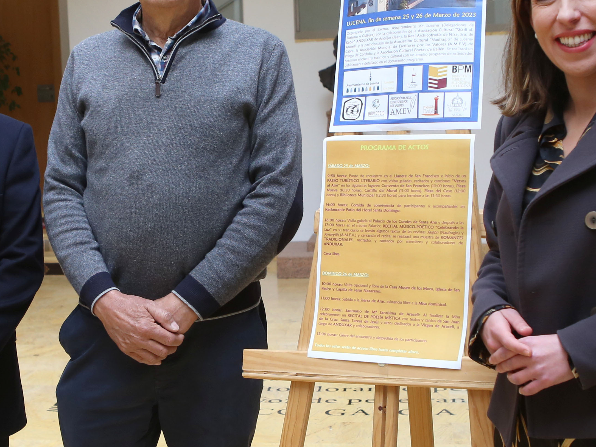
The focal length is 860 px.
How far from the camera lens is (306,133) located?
23.9ft

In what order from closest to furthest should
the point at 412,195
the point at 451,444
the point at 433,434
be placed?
the point at 412,195 → the point at 433,434 → the point at 451,444

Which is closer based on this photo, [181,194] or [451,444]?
[181,194]

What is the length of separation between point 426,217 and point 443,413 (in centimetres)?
239

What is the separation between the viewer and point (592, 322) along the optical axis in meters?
1.33

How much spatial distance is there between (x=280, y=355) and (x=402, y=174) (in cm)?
44

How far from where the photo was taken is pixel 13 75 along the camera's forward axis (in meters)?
8.66

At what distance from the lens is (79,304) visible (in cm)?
187

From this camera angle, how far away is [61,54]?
340 inches

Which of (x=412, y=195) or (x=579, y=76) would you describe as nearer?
(x=579, y=76)

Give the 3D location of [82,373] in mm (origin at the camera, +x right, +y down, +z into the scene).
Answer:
(-472, 328, 1864)

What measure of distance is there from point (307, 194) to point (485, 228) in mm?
5566

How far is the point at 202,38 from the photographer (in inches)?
74.1

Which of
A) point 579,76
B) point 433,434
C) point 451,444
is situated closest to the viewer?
point 579,76

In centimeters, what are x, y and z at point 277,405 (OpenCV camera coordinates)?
(-10, 83, 401)

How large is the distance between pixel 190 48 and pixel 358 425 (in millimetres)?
2365

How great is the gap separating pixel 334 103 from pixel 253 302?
0.49 m

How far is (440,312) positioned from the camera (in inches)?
67.2

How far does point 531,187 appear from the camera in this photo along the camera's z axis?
1473 millimetres

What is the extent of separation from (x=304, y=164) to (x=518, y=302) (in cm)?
621

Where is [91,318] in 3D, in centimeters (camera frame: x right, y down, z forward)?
(-45, 21, 186)

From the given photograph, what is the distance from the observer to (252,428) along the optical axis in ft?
6.27
